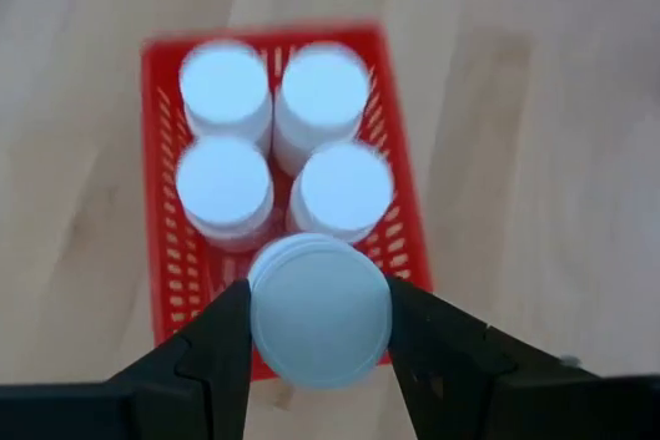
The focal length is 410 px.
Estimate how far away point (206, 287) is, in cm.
20.5
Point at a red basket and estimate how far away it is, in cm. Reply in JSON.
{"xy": [194, 271], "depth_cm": 19.1}
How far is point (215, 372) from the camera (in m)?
0.063
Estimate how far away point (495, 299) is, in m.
0.219
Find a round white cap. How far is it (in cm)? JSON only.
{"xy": [321, 314], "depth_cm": 9.7}
